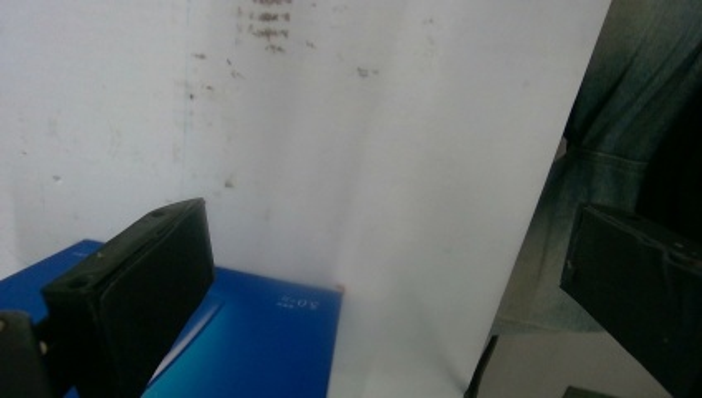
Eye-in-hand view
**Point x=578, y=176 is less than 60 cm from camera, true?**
yes

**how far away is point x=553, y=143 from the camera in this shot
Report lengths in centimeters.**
approx. 28.2 cm

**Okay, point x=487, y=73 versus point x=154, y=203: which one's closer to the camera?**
point x=487, y=73

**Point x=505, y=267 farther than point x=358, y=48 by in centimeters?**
approx. 4.8 cm

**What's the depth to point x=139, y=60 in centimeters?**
approx. 27.9 cm

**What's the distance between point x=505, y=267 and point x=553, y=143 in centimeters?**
approx. 11.3 cm

